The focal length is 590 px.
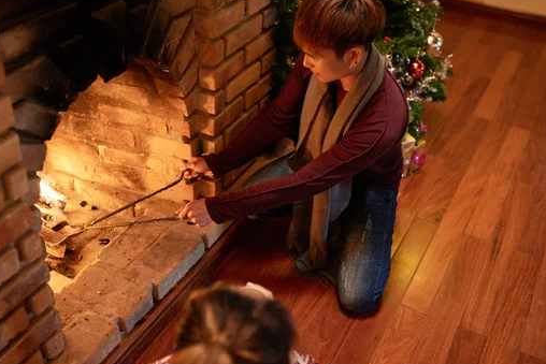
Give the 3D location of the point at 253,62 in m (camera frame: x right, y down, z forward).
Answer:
(-0.06, -0.39, 1.91)

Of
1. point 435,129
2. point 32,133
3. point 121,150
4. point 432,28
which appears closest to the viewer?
point 32,133

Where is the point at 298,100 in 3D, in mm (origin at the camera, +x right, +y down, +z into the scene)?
(80, -260, 1881)

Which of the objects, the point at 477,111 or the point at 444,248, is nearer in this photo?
the point at 444,248

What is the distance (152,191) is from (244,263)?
1.30 ft

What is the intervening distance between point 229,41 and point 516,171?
57.1 inches

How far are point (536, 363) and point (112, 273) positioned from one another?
1.27 metres

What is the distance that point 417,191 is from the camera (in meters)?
2.37

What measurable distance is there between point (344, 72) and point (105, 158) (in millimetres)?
871

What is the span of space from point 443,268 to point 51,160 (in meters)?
1.41

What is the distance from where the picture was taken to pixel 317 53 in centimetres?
152

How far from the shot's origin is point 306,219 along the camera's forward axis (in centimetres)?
198

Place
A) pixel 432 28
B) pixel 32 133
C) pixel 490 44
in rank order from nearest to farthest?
pixel 32 133
pixel 432 28
pixel 490 44

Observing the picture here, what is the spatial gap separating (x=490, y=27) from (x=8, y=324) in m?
3.34

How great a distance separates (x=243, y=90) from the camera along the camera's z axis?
1.91 meters

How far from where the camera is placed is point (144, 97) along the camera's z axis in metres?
1.75

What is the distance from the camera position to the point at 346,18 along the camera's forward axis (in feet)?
4.75

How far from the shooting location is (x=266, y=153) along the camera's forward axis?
2104mm

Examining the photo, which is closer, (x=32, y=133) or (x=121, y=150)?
(x=32, y=133)

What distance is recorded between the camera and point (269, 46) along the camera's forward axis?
1967mm

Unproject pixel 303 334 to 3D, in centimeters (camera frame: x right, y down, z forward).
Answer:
(9, 46, 178)

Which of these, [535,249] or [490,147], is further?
[490,147]

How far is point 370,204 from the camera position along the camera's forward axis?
191 centimetres
